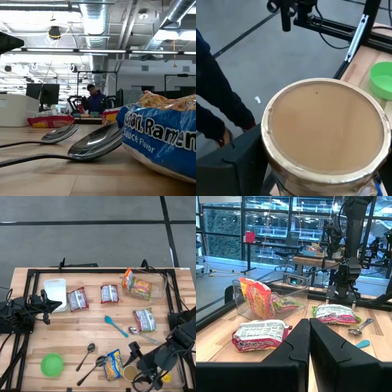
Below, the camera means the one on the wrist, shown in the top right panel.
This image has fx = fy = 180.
[request] For this image, determine the depth of the flat tan lid seen at column 324, row 128.
a. 0.081 m
b. 0.116 m
[reply] a
[request] Tell me how far into the scene the spot at pixel column 272, row 156 sits, measured from the camera.
a. 0.071 m
b. 0.128 m
[reply] a
[request] Compute the norm of the vector from the flat tan lid seen at column 324, row 128 to the spot at pixel column 216, row 130.
a. 0.583 m
b. 0.837 m
c. 1.202 m
[reply] c
